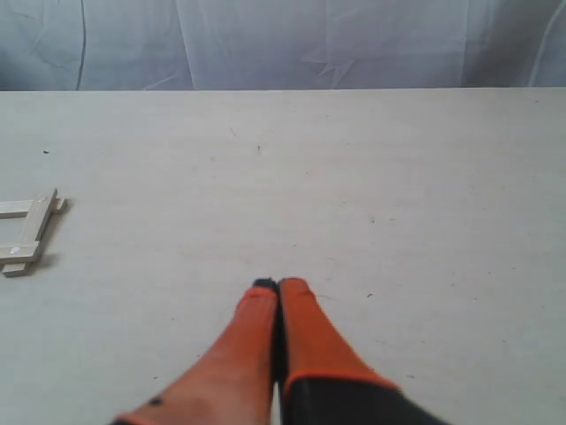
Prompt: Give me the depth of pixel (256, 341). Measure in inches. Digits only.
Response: 3.3

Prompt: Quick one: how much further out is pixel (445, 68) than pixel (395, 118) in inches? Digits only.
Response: 6.2

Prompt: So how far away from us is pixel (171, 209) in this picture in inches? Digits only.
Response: 17.3

